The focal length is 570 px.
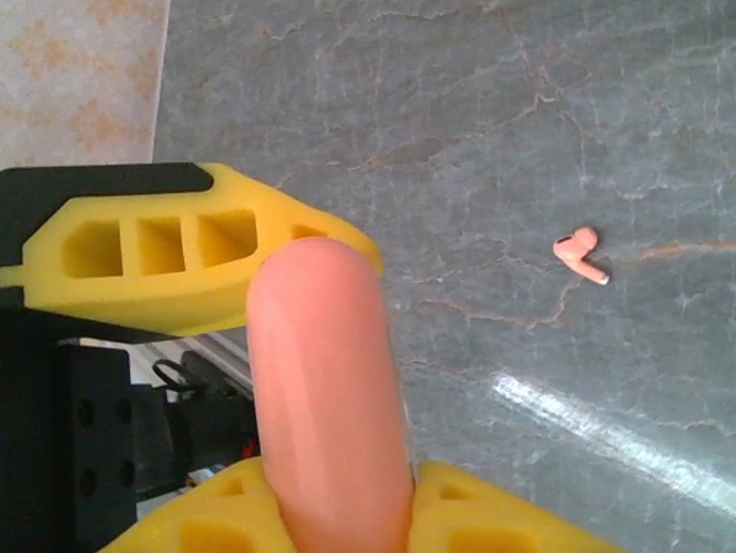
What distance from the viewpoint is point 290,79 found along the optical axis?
18.21 inches

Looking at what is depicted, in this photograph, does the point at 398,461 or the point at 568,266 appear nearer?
the point at 398,461

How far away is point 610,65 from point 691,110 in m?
0.047

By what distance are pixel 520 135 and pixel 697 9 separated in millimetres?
100

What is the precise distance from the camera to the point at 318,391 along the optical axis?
7.7cm

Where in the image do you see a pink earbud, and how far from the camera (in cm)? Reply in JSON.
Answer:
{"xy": [580, 255], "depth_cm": 29.9}

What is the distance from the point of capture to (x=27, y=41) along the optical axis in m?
0.589

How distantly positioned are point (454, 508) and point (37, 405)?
103mm

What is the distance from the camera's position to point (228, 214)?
0.353 ft

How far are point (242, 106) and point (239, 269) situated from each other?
0.443 meters

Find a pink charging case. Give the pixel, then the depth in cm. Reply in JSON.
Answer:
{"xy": [325, 401], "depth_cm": 7.7}

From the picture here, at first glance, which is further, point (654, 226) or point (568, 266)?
point (568, 266)

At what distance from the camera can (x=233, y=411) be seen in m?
0.504

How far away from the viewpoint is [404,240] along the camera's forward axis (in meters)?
0.389

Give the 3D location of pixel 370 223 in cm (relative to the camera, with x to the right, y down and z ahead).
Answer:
(0.2, -3.8, 40.8)

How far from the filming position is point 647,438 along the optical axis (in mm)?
286

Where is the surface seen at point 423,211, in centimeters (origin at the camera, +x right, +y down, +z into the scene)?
(3.6, -4.3, 37.6)

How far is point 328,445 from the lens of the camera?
0.247 feet

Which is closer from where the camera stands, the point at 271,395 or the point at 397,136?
the point at 271,395
